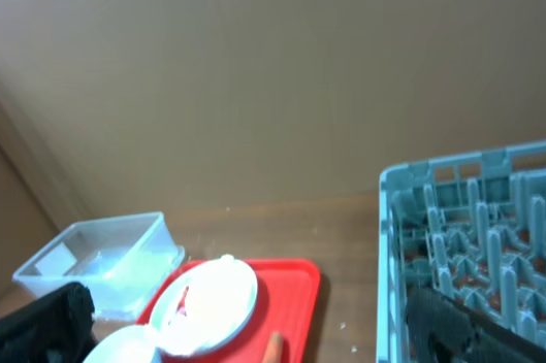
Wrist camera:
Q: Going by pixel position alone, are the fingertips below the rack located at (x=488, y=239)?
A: yes
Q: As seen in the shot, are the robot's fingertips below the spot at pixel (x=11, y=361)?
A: no
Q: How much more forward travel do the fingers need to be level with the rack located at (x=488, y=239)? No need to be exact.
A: 22 centimeters
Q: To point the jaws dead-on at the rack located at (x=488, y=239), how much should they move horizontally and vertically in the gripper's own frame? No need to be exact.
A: 25 centimeters right / 14 centimeters down
